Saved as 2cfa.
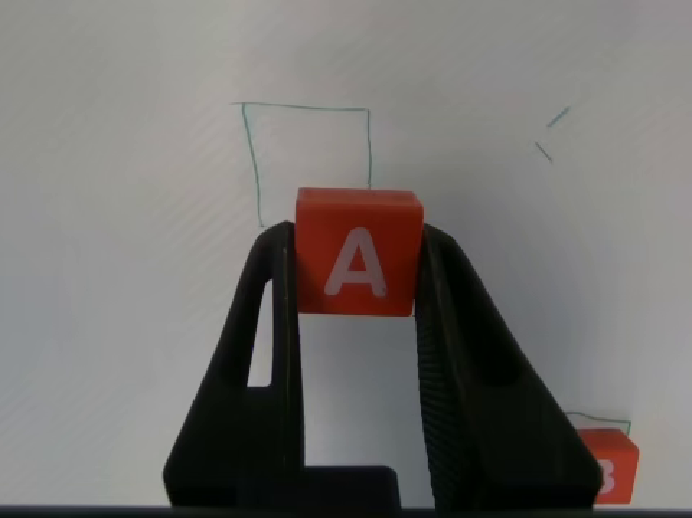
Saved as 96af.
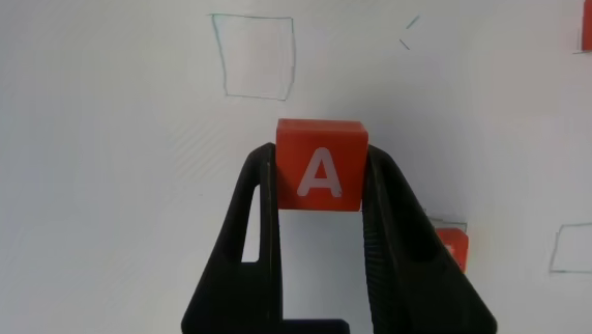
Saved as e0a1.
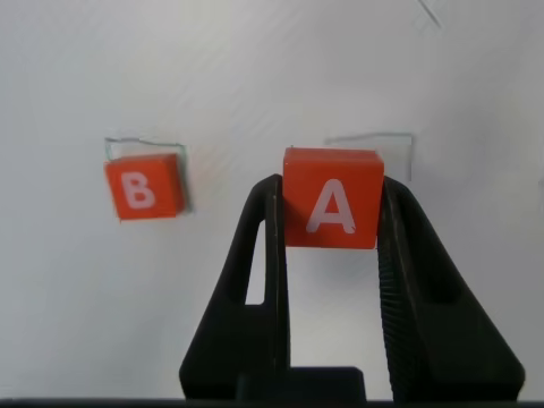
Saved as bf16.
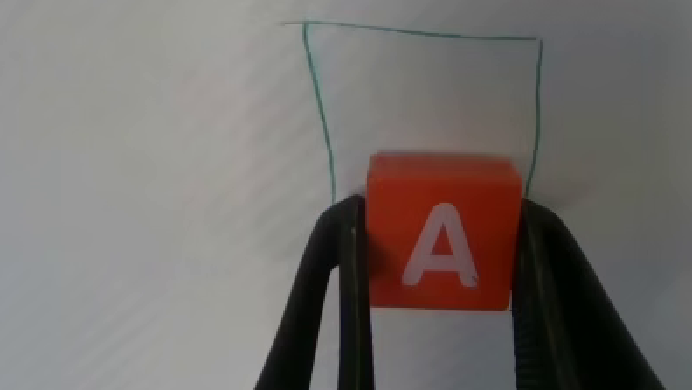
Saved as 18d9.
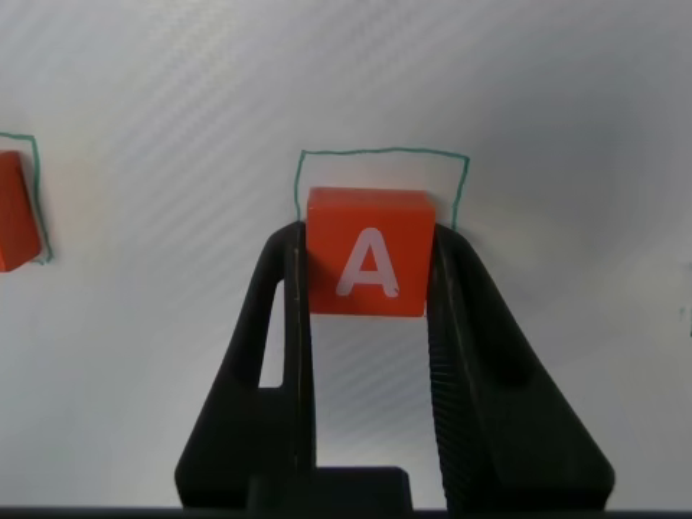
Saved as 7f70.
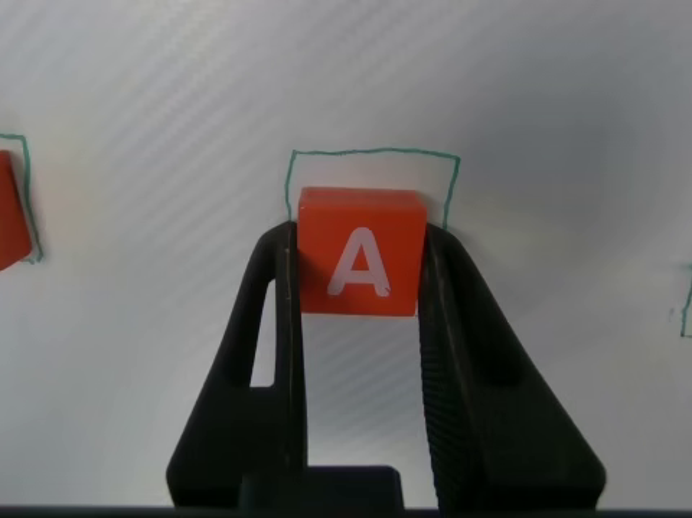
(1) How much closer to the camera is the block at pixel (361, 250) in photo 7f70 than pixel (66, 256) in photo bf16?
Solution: 0.034m
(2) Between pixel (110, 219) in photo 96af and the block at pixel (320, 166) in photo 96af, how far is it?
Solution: ~0.192m
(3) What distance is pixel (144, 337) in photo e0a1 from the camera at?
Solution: ~0.224m
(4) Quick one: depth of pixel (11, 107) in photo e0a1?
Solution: ~0.184m
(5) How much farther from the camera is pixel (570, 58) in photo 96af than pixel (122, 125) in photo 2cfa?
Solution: 0.039m
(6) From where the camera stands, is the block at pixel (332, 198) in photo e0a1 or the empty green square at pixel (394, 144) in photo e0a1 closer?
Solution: the block
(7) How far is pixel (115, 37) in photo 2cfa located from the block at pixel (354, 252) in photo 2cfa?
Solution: ~0.134m
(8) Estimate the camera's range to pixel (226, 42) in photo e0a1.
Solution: ~0.164m
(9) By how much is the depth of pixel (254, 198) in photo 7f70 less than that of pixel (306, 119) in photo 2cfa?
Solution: 0.059m
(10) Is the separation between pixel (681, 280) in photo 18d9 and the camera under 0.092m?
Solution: nope
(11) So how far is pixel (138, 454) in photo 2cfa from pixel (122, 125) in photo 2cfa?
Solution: ~0.150m
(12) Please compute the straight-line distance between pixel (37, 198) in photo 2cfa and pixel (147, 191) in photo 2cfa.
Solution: ~0.046m
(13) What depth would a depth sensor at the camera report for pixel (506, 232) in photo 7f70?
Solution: ~0.126m
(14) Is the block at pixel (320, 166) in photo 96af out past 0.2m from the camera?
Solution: nope
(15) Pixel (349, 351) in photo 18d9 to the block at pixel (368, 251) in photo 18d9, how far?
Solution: ~0.043m
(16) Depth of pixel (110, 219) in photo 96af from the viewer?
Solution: ~0.235m
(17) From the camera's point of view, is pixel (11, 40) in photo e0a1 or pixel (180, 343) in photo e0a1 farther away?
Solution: pixel (180, 343) in photo e0a1
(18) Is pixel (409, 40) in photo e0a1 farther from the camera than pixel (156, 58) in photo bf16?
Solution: yep
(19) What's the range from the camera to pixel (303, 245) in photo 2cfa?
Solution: ~0.108m
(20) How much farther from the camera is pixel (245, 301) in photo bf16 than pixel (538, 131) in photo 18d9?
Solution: 0.027m
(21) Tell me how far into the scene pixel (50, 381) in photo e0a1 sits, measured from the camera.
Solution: ~0.243m
